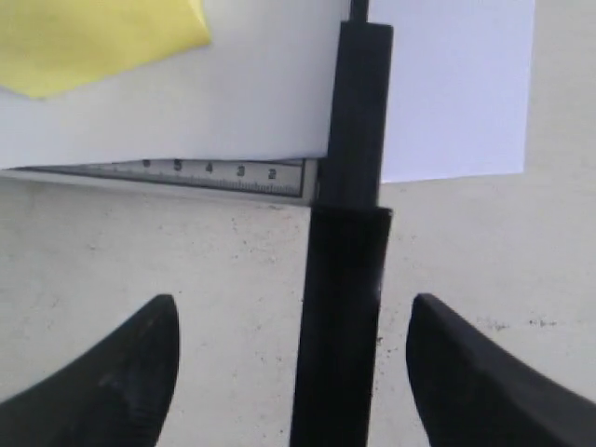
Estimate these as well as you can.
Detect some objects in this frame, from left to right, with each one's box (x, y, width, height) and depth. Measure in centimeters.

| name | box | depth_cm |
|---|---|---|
| yellow paper | [0, 0, 210, 98] | 12.3 |
| metal ruler | [0, 159, 318, 47] | 14.2 |
| white paper sheet | [0, 0, 349, 169] | 14.4 |
| black rectangular bar | [290, 207, 102, 240] | 10.9 |
| black rectangular bar | [318, 21, 75, 188] | 11.3 |

